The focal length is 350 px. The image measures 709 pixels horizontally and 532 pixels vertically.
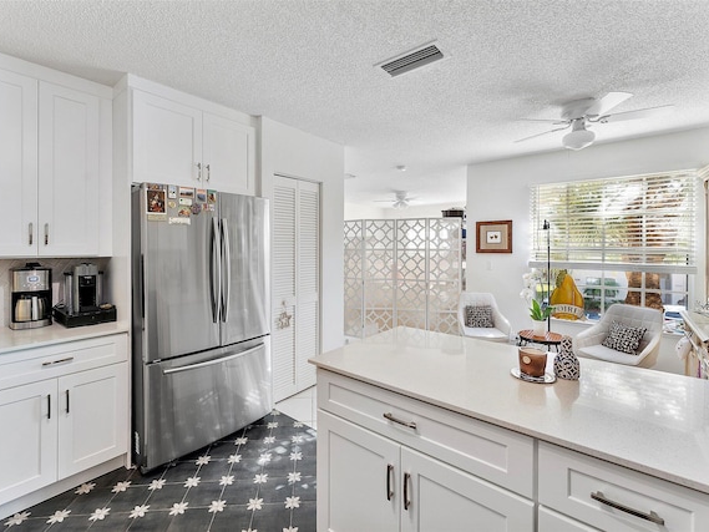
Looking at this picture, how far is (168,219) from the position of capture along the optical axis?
217 centimetres

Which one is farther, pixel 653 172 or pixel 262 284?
pixel 653 172

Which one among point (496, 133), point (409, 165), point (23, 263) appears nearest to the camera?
point (23, 263)

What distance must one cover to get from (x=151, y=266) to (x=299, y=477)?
1607 mm

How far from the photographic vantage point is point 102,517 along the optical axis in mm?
1795

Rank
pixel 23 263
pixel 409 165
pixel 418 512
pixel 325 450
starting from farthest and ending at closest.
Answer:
pixel 409 165 → pixel 23 263 → pixel 325 450 → pixel 418 512

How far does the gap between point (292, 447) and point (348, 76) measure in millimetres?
2609

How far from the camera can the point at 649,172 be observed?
145 inches

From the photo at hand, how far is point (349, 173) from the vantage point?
210 inches

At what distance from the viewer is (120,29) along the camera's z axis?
1.78 meters

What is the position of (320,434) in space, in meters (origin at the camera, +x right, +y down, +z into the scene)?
(-0.15, 0.75, 1.56)

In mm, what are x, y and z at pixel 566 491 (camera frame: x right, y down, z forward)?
(565, 604, 965)

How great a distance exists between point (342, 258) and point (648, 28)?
112 inches

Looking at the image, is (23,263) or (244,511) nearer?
(244,511)

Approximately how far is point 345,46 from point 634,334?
138 inches

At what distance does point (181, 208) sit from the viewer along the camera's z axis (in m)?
2.22

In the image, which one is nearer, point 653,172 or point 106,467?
point 106,467

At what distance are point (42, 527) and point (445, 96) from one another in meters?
3.58

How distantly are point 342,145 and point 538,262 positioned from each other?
275 centimetres

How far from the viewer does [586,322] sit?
413cm

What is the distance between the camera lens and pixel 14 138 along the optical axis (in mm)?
1983

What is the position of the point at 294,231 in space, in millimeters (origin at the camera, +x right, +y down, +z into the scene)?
(-577, -334, 3322)

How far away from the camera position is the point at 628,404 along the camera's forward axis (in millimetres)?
1171
